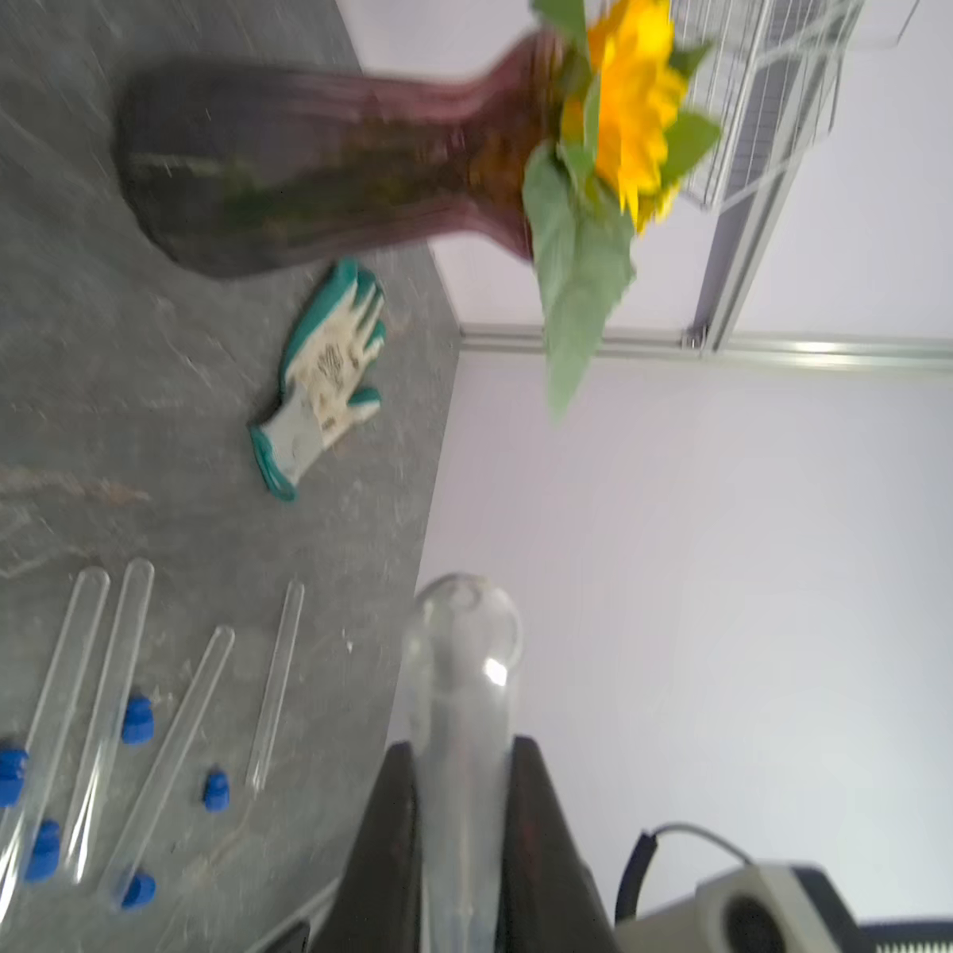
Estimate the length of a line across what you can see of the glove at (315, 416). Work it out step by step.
Physical size ≈ 20.5 cm
Edge pixels: (279, 497), (376, 280)
Size in pixels = √((376 - 279)² + (497 - 280)²) = 238 px
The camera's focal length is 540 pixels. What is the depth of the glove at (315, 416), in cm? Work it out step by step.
Distance from the camera = focal length · physical size / size in pixels = 540 · 20.5 / 238 = 46.5 cm
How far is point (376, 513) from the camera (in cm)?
60.5
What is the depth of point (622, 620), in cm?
73.7
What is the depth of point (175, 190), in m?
0.27
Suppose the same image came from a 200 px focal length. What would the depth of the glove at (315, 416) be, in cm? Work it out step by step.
Distance from the camera = focal length · physical size / size in pixels = 200 · 20.5 / 238 = 17.2 cm
